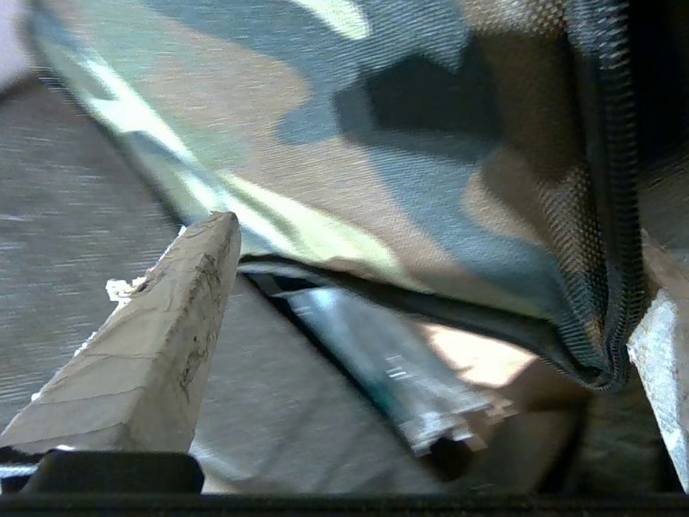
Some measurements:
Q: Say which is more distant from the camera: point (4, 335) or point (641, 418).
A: Point (4, 335)
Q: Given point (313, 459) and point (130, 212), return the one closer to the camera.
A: Point (130, 212)
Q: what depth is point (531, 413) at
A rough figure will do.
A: Approximately 57cm
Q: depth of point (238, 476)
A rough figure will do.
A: Approximately 67cm
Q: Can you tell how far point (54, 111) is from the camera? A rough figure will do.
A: Approximately 52cm
